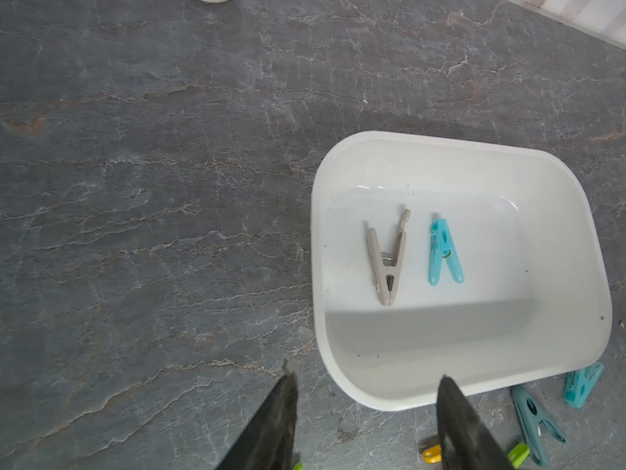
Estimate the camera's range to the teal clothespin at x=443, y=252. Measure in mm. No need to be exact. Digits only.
250
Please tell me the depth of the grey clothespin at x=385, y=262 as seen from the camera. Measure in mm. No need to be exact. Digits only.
238
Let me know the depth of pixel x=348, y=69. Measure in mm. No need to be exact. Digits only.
278
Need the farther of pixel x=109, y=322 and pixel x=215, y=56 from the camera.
pixel x=215, y=56
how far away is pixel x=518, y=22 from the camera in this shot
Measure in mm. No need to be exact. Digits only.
340
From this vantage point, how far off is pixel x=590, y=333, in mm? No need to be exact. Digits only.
206
